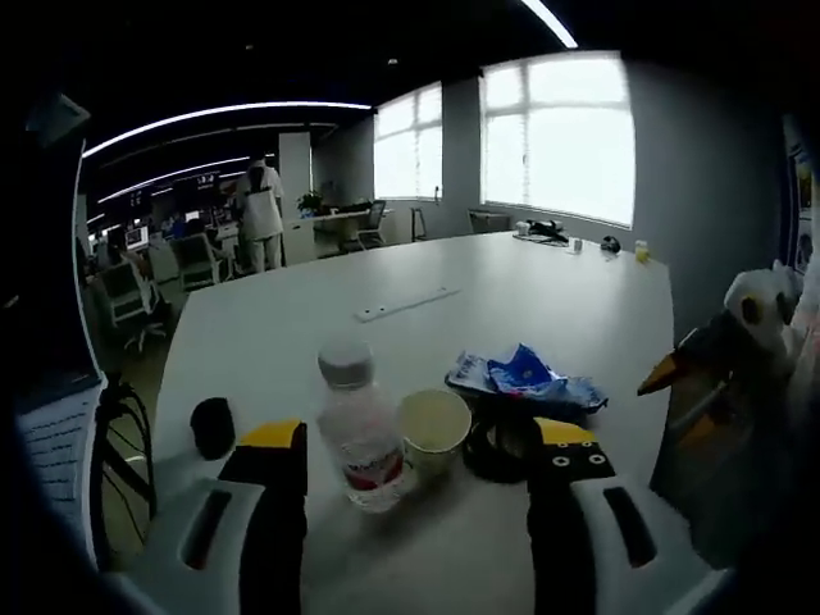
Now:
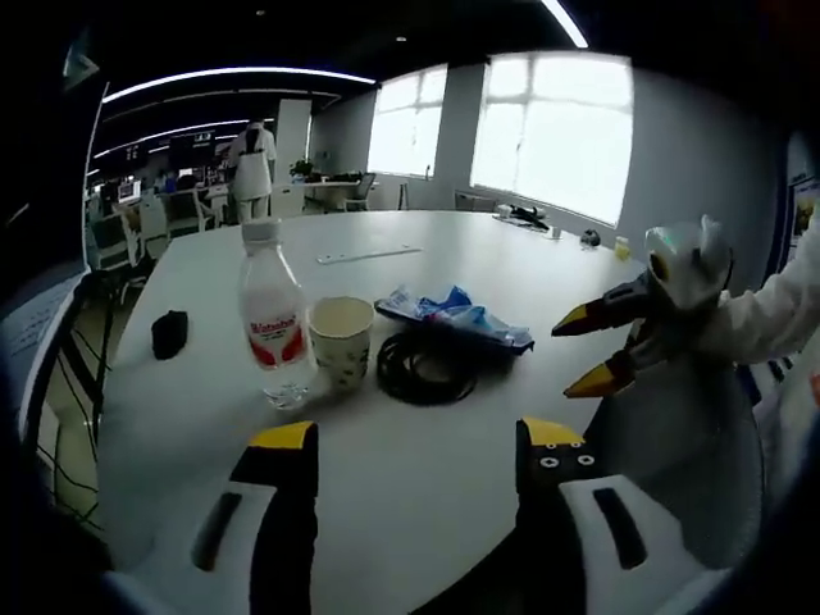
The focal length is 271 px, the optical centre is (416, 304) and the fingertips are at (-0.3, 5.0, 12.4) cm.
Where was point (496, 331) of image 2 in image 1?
[576, 397]
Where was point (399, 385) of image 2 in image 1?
[485, 463]
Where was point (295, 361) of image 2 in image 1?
[394, 479]
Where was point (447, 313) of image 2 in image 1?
[533, 389]
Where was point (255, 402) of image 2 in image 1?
[341, 510]
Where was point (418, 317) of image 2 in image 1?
[492, 389]
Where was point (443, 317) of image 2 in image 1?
[529, 393]
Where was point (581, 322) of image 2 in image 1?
[668, 375]
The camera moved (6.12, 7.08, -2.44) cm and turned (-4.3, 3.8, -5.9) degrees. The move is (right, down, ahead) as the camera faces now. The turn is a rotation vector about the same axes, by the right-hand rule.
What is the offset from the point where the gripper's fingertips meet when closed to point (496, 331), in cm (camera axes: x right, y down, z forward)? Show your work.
Match in image 1: (576, 397)
Lens distortion: too large to triangulate
Depth by eye ≈ 30.3 cm
Right of the camera ≈ 9.2 cm
Down from the camera ≈ 3.1 cm
From the fingertips = (right, down, depth) − fingertips = (9.2, 3.1, 30.3) − (-0.3, 5.0, 12.4) = (9.5, -1.9, 17.9) cm
Would closing now pinch that exact spot? no
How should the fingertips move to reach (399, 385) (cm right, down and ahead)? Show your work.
Match in image 1: (485, 463)
Lens distortion: too large to triangulate
Depth by eye ≈ 27.8 cm
Right of the camera ≈ -1.9 cm
Down from the camera ≈ 8.5 cm
From the fingertips = (right, down, depth) − fingertips = (-1.9, 8.5, 27.8) − (-0.3, 5.0, 12.4) = (-1.6, 3.5, 15.4) cm
Would closing now pinch that exact spot? no
